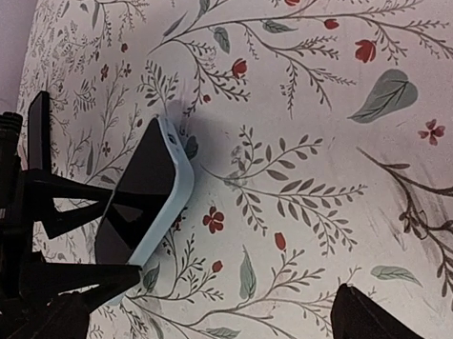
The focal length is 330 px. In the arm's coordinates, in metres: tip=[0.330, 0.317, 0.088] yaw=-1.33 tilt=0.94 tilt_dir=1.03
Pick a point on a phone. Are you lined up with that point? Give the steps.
Phone: at (154, 188)
Going straight down, the gripper lands at: (314, 267)
Offset right in the image ≈ -0.091 m
Offset up in the image ≈ 0.044 m
Image right, in the arm's axes = (cos(yaw), sin(yaw)) = (cos(-1.33), sin(-1.33)) = (0.238, -0.971)
Image up, in the arm's axes = (-sin(yaw), cos(yaw)) = (0.971, 0.238)
Move = offset right × image right + offset up × image up = -0.091 × (0.238, -0.971) + 0.044 × (0.971, 0.238) = (0.021, 0.099) m
Target = tip + move = (0.330, 0.317) + (0.021, 0.099) = (0.351, 0.416) m
Distance to move = √(0.021² + 0.099²) = 0.101 m
Lined up (within 0.02 m)? 0.101 ≥ 0.02, so no
